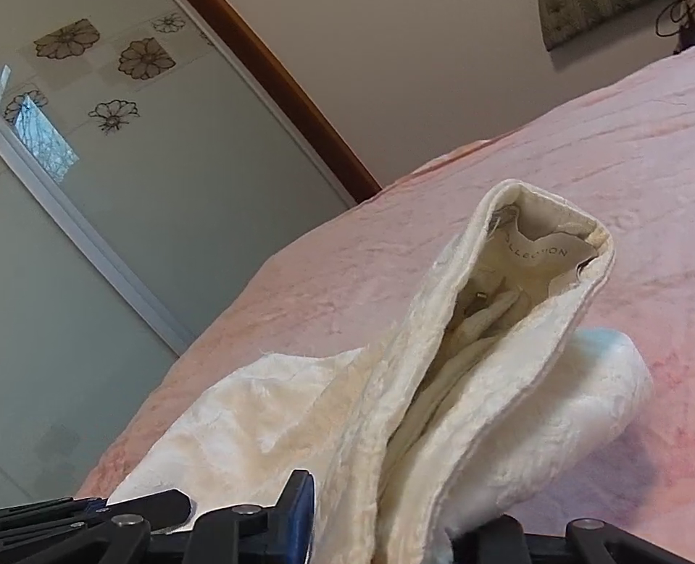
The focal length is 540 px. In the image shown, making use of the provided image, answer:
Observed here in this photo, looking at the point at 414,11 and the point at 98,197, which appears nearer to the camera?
the point at 98,197

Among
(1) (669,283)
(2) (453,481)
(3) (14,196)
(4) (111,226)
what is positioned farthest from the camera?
(4) (111,226)

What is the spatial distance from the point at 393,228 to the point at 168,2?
139.4 centimetres

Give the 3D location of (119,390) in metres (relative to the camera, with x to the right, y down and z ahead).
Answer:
(-0.470, 0.212, 1.043)

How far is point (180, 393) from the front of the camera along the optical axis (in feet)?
2.170

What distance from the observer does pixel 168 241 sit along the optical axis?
4.163 ft

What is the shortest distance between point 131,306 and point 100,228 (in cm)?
20.3

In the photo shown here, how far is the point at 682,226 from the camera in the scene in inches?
10.80

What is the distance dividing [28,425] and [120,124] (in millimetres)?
778

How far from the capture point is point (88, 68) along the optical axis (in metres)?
1.268

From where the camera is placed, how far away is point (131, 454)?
596mm

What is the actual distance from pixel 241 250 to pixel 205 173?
0.775ft

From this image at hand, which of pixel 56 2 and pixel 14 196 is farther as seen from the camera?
pixel 56 2

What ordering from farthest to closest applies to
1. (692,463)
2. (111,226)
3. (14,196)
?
(111,226) → (14,196) → (692,463)

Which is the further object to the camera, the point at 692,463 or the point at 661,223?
the point at 661,223

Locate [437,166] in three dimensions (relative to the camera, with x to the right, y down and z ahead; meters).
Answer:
(0.122, -0.162, 0.738)

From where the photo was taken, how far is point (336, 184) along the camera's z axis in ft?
5.742

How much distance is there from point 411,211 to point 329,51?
1.119m

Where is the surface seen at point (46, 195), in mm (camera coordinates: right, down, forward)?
(-659, -209, 1069)

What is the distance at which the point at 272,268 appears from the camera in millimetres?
868

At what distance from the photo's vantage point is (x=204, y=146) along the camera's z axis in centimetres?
144.3

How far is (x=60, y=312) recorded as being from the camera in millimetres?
1012

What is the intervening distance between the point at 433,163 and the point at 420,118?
34.02 inches
